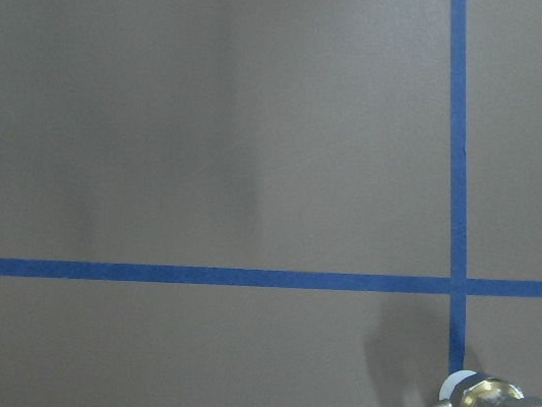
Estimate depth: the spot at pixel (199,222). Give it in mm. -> 284
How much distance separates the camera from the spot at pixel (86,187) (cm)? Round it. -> 28
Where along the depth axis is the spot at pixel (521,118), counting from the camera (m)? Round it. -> 0.30
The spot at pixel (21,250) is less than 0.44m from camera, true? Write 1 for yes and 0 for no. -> 1
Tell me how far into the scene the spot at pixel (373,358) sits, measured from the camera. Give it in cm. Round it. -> 28
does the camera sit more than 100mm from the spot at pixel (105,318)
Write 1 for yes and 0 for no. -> 1
